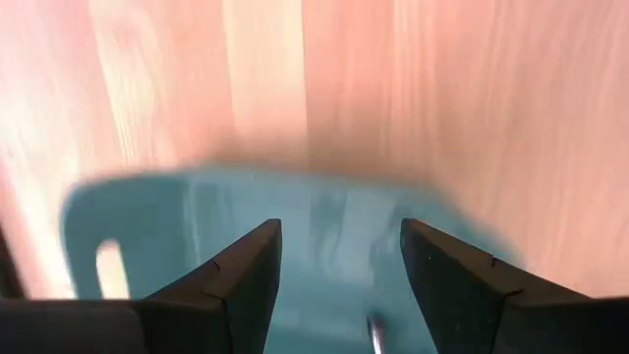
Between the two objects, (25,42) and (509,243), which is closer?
(509,243)

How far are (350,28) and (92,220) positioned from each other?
0.827 ft

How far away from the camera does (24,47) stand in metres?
0.23

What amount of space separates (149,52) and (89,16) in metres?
0.05

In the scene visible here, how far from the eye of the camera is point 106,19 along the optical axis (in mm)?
200

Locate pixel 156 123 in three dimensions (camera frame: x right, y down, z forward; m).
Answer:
(-0.109, -0.039, 0.215)

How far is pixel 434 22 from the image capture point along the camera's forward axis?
0.15 meters

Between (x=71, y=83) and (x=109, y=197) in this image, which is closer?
(x=71, y=83)

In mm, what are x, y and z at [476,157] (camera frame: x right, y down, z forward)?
(85, -12, 169)

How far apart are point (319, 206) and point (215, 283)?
0.14m

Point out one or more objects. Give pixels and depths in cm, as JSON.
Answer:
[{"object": "silvery battery", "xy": [374, 333], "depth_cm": 22.2}]

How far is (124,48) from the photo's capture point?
204mm

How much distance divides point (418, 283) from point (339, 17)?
0.14 meters

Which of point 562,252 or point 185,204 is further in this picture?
point 185,204

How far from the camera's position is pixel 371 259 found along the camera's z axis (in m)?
0.20

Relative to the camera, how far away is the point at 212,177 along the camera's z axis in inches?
8.54

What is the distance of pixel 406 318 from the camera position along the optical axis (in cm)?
21.1

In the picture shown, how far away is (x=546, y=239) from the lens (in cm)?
17.2
